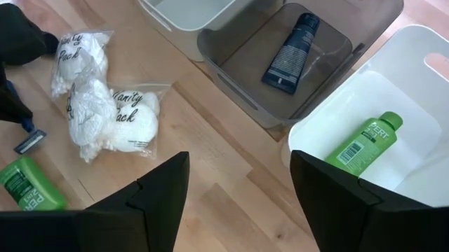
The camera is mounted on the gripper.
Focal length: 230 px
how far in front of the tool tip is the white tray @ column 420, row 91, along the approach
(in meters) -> 0.175 m
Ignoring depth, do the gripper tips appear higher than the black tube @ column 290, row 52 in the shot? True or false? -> False
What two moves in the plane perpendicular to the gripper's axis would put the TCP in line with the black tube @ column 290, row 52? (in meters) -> 0.076 m to the right, then 0.040 m up
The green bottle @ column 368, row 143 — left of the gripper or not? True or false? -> False
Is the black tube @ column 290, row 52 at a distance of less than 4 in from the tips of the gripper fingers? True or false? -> False
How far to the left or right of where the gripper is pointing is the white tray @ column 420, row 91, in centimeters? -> 22.7 cm to the right
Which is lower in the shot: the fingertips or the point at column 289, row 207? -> The point at column 289, row 207
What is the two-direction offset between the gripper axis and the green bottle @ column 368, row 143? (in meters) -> 0.148 m to the right, then 0.050 m down
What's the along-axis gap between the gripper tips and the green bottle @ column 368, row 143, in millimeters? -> 131 mm
